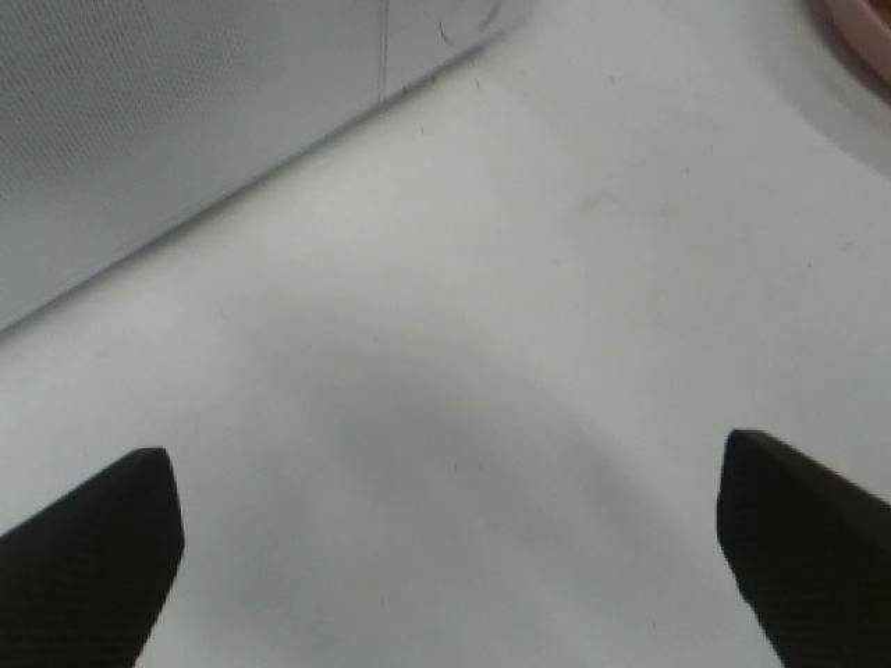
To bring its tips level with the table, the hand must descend 5.1 inches.
